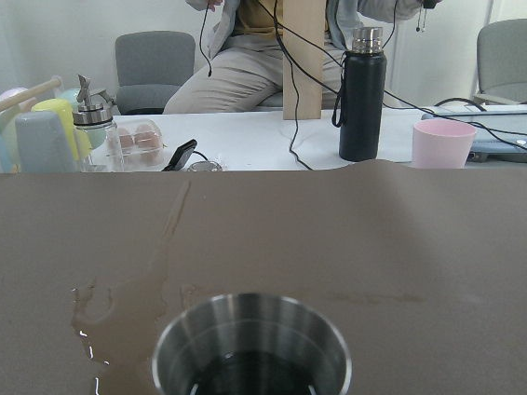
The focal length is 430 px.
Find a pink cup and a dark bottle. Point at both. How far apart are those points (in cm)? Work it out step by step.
Pink cup: pixel (443, 142), depth ~ 54.0 cm
Dark bottle: pixel (362, 92), depth ~ 74.9 cm
Gap across the image ~ 13.1 cm
Depth gap = 74.9 - 54.0 = 20.9 cm
Straight-line distance = sqrt(gap across the image**2 + depth gap**2) = sqrt(13.1**2 + 20.9**2) = 24.7 cm
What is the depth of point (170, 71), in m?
2.185
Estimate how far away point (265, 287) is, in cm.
32.0
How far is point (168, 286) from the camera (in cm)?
32.8
